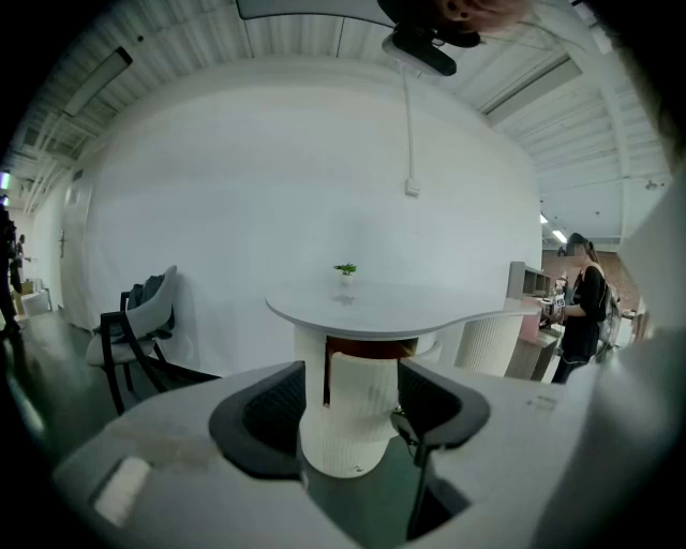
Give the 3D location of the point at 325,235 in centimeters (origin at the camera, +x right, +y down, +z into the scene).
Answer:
(-11.2, -21.8, 79.0)

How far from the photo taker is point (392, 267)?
0.865 m

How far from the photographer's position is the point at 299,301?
0.366 meters

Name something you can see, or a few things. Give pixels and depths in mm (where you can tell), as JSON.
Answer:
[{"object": "brown band", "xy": [370, 346]}, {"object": "small green plant", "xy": [345, 269], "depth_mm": 685}]

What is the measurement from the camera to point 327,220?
78.4 cm

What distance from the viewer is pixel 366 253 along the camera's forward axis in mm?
833

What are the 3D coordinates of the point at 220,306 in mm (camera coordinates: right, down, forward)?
(-687, 149, 732)

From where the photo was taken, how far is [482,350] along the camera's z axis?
0.581 meters

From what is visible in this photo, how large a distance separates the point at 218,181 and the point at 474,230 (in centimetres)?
163.7

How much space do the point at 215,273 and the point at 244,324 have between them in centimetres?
31.1

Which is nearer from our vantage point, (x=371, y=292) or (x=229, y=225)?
(x=371, y=292)

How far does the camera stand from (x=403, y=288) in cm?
72.6

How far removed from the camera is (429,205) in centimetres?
86.7

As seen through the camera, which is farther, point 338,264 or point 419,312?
point 338,264

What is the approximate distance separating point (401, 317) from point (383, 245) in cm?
60.6

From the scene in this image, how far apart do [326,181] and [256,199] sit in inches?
14.64

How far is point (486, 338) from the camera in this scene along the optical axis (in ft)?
1.876

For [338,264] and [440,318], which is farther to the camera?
[338,264]
